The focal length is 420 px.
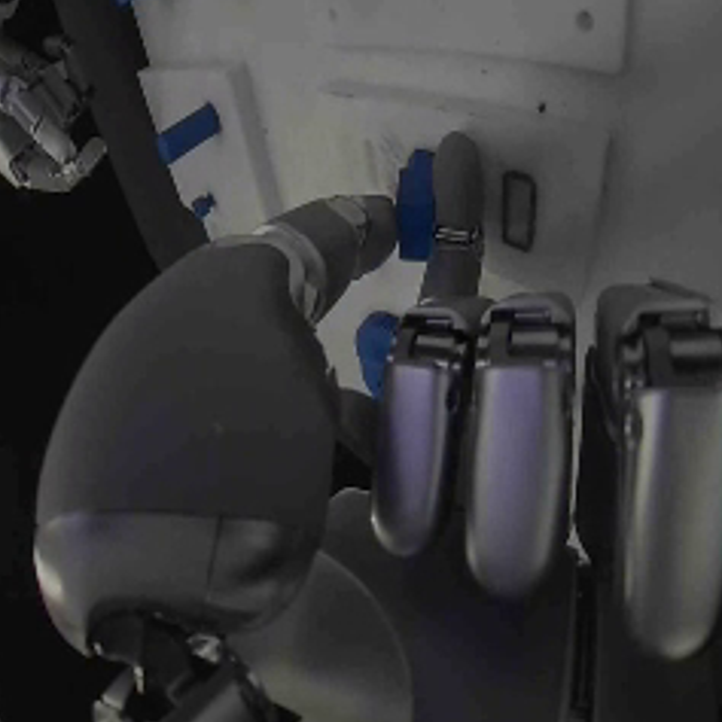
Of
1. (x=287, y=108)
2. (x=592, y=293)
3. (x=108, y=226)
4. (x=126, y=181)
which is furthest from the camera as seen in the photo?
(x=108, y=226)

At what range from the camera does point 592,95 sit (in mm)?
95

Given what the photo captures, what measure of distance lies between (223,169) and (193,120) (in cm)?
4.2

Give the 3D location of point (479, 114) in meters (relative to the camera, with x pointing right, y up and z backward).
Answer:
(0.038, 0.061, -0.116)

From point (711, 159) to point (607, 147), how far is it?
0.030 m

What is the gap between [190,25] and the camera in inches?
8.05

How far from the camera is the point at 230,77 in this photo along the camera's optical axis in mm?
191

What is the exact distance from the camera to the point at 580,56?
8.5cm

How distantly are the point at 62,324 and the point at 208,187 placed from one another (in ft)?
1.853

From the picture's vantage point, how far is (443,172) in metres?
0.123

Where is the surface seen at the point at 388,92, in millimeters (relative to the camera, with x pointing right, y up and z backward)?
(10, 79, -139)

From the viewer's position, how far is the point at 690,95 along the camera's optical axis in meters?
0.076

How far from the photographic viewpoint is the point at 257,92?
0.655 feet

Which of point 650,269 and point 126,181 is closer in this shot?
point 650,269

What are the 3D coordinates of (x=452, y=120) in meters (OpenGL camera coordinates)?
(0.030, 0.062, -0.123)

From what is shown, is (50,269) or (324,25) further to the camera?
(50,269)

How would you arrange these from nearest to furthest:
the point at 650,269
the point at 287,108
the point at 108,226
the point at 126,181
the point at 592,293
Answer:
the point at 650,269 < the point at 592,293 < the point at 287,108 < the point at 126,181 < the point at 108,226

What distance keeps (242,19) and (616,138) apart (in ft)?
0.585

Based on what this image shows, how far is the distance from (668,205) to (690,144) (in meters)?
0.017

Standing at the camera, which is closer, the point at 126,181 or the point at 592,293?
the point at 592,293

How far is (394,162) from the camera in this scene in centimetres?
15.2

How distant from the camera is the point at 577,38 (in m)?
0.082

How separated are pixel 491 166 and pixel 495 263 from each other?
3.2 cm
